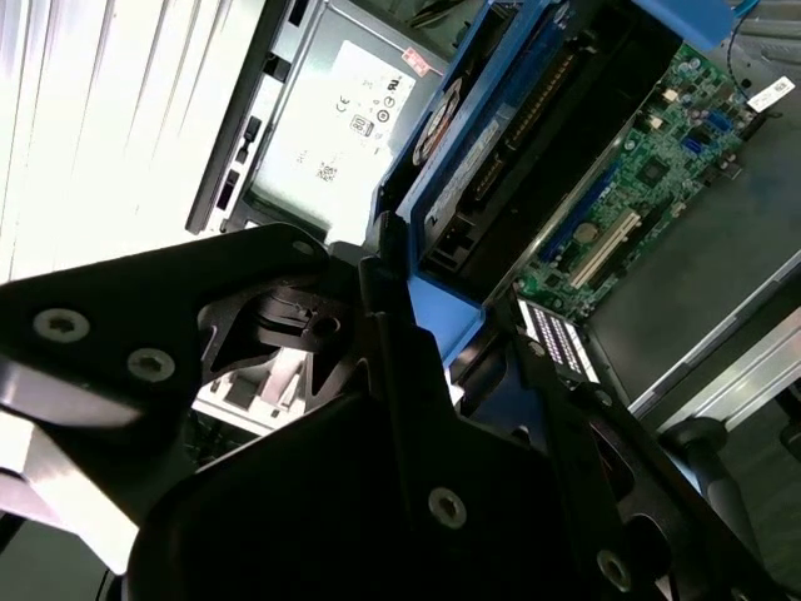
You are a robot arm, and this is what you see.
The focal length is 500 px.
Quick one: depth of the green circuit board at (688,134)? Looks like 407mm.
